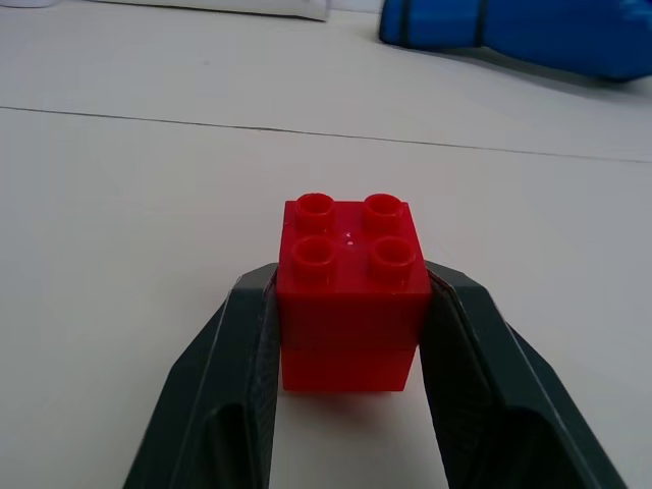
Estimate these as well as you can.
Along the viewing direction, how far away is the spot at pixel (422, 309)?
~3.1in
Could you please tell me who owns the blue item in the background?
I can't tell who owns the blue item from this photo.
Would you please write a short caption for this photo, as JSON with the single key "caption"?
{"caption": "Dark gripper fingers on either side of red toy bricks above a white surface"}
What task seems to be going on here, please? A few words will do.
Gripping red toy bricks
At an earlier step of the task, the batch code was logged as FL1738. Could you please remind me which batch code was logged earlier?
The batch code logged earlier was FL1738.
